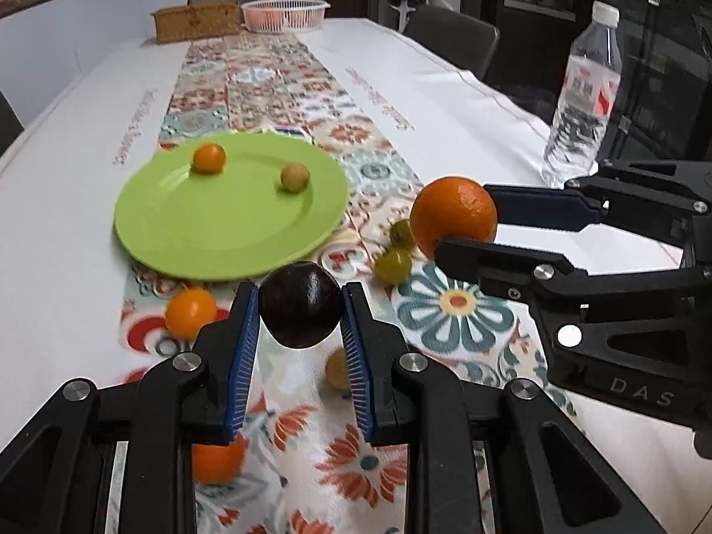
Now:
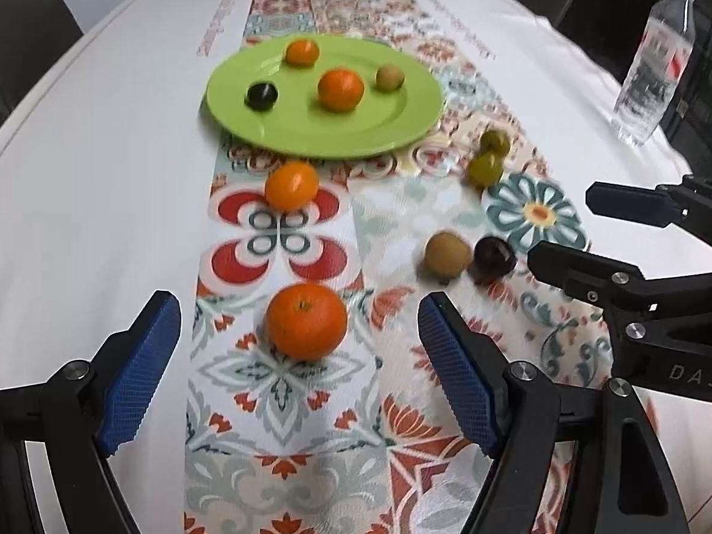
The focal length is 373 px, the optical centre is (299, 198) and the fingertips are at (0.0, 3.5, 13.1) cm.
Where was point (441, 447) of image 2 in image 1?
out of view
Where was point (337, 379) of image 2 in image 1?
[244, 498]
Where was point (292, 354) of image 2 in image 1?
[200, 477]
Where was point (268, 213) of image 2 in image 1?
[172, 339]
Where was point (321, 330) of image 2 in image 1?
[225, 452]
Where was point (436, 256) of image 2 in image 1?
[338, 370]
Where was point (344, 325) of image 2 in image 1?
[247, 447]
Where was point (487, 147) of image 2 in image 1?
[396, 241]
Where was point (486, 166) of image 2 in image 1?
[393, 263]
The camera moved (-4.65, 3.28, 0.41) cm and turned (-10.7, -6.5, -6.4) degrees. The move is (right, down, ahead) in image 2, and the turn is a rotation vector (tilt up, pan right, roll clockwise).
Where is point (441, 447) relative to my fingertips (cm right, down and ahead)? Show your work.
Same point in image 1: out of view, so can't triangulate
Depth by eye ≈ 14.6 cm
Right of the camera ≈ 7.1 cm
Down from the camera ≈ 12.5 cm
From the fingertips = (right, down, depth) - fingertips = (7.1, 12.5, 14.6) - (0.0, 3.5, 13.1) = (7.1, 9.0, 1.5) cm
Between the fingers? no
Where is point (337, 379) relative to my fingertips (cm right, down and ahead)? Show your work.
Same point in image 1: (244, 498)
Lens distortion: too large to triangulate
Depth by eye ≈ 17.6 cm
Right of the camera ≈ 2.0 cm
Down from the camera ≈ 9.4 cm
From the fingertips = (right, down, depth) - fingertips = (2.0, 9.4, 17.6) - (0.0, 3.5, 13.1) = (2.0, 5.9, 4.5) cm
Between the fingers? no
